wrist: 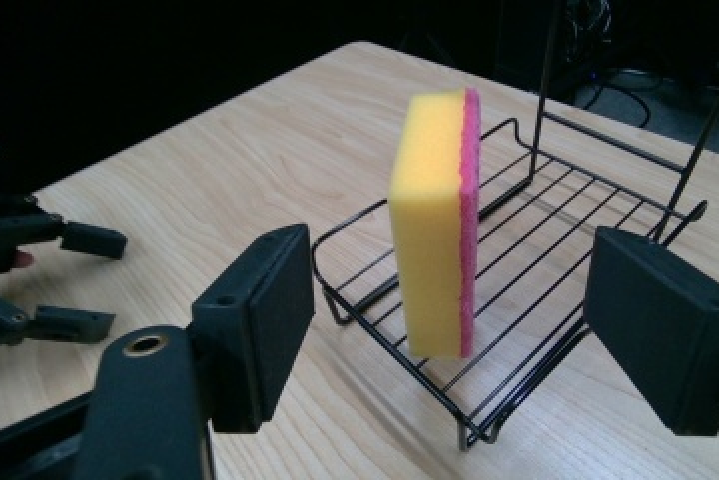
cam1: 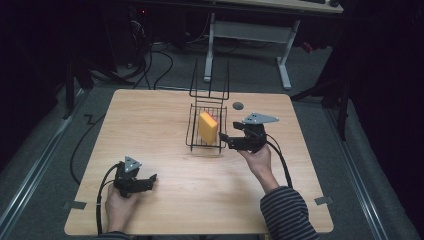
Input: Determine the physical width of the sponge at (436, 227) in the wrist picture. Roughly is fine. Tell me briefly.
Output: Probably around 29 mm.
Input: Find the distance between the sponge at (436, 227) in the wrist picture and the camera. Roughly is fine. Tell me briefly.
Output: That's 147 mm.
